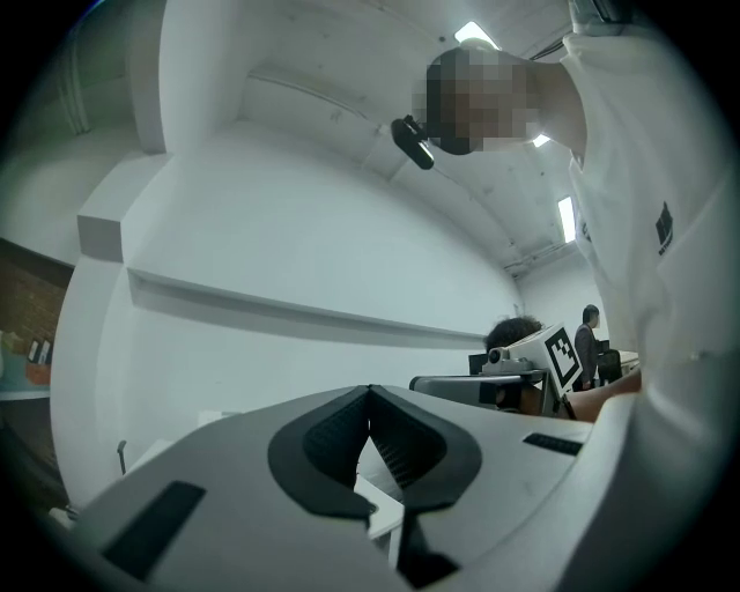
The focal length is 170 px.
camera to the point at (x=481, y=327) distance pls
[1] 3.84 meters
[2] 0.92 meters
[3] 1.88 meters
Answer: [3]
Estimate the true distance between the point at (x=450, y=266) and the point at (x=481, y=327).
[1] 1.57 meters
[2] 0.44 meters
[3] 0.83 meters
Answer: [3]
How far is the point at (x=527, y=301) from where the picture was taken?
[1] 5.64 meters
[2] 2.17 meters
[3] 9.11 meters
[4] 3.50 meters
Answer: [4]
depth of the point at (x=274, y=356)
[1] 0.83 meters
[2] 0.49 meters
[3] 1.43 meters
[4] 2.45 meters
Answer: [1]
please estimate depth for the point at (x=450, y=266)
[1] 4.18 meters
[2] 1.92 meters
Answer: [2]
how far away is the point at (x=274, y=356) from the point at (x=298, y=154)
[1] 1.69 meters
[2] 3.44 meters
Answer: [1]
